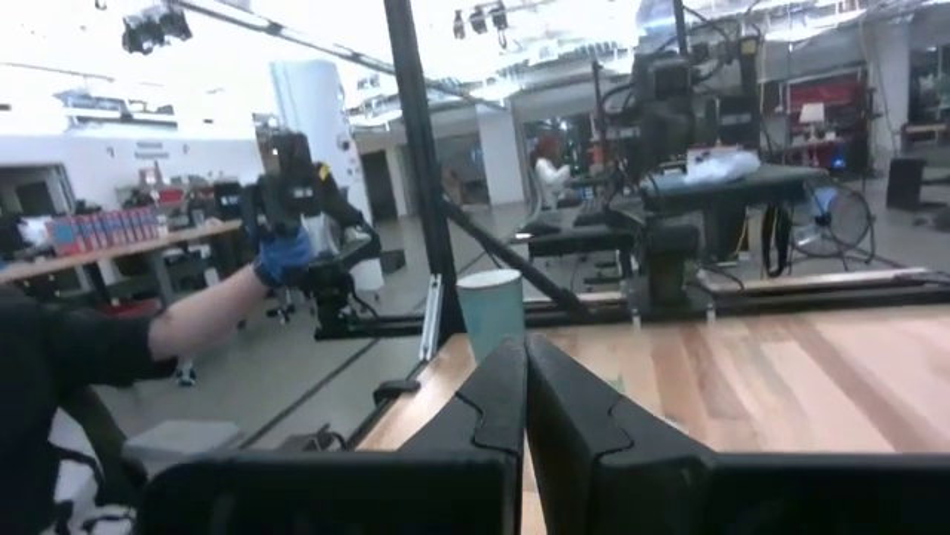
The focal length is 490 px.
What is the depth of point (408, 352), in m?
0.779
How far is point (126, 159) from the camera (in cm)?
429.2
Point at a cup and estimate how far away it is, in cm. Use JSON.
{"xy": [490, 289], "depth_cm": 66.2}
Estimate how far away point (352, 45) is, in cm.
468.4
